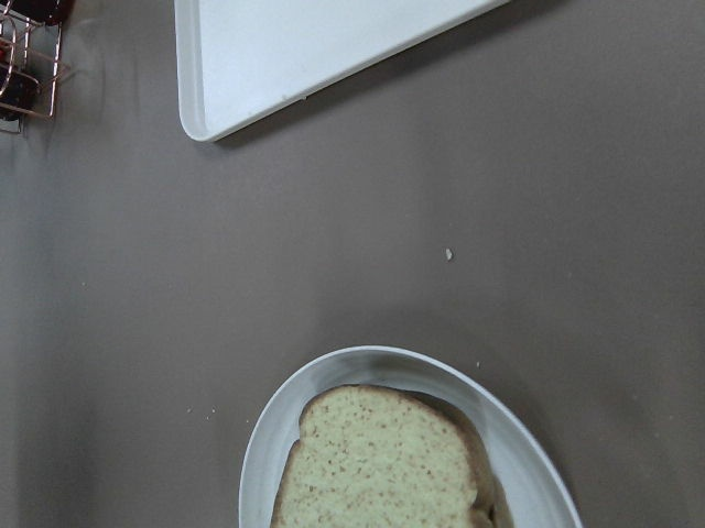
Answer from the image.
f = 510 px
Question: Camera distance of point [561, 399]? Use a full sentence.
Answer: Point [561, 399] appears at a camera distance of 23.3 cm.

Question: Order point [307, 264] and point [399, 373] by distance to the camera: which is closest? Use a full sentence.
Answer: Between point [307, 264] and point [399, 373], the one more in the foreground is point [399, 373].

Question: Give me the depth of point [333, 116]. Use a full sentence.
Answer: The distance between the camera and point [333, 116] comes out to 32.3 cm.

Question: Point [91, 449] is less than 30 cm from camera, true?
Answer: no

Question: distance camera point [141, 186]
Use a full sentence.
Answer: The scene depth at point [141, 186] is 44.6 cm.

